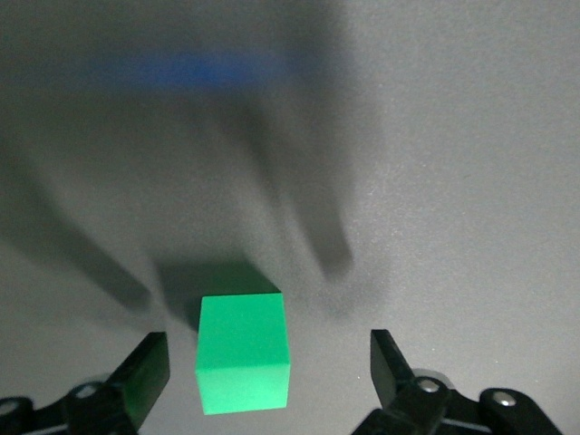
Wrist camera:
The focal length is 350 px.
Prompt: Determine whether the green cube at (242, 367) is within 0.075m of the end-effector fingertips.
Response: Yep.

